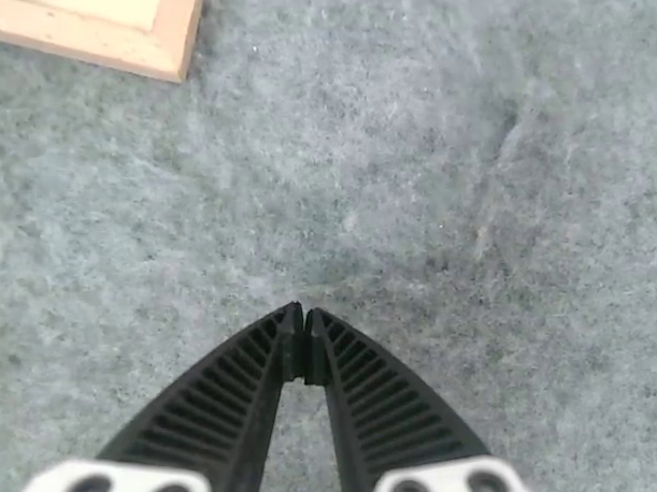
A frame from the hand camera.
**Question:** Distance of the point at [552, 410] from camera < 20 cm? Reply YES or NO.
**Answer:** YES

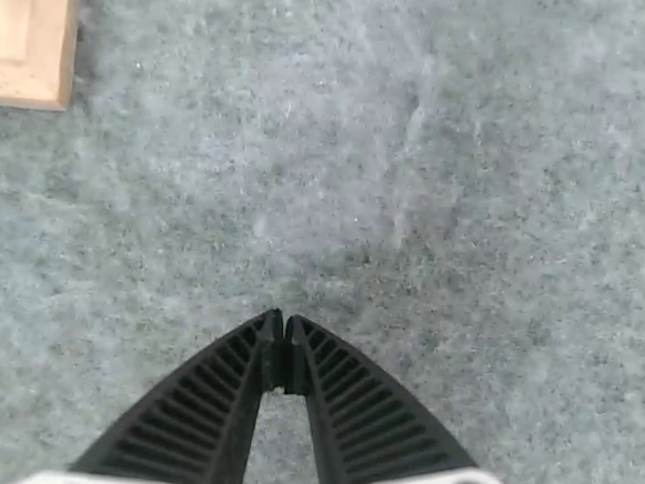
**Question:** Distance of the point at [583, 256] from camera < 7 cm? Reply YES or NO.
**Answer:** NO

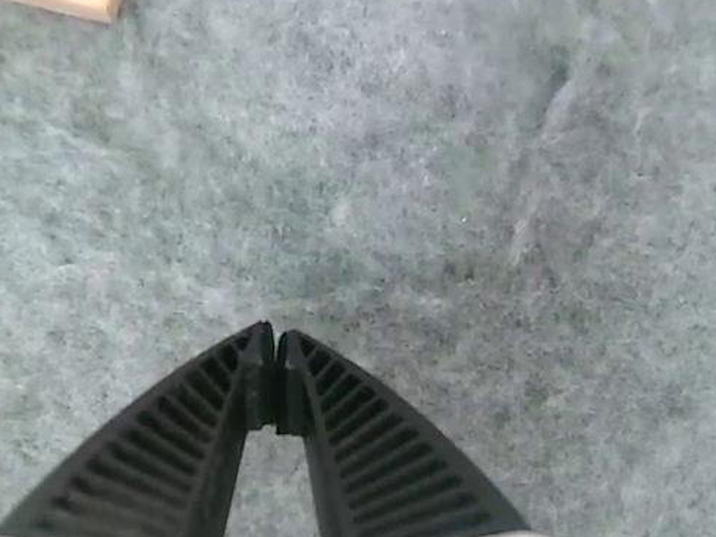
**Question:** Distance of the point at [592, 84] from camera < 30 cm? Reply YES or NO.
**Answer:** YES

